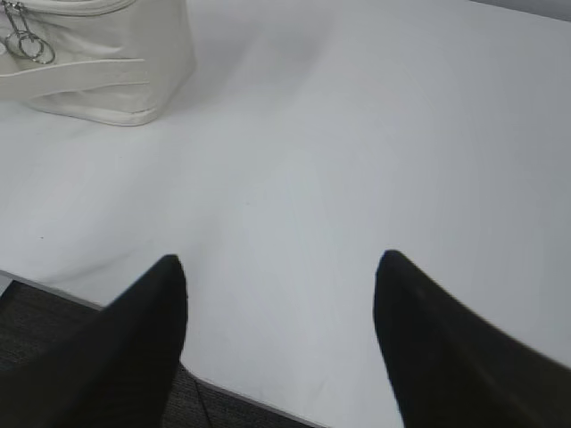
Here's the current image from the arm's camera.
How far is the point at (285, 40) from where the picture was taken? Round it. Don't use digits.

twenty-one inches

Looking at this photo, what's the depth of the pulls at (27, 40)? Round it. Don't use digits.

fifteen inches

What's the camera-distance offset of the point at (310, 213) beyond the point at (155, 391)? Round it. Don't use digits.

twelve inches

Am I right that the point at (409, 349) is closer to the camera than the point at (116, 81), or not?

yep

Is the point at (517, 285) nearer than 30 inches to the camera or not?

yep

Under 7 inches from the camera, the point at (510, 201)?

nope

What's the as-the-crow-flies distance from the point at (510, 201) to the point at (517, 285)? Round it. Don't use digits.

three inches

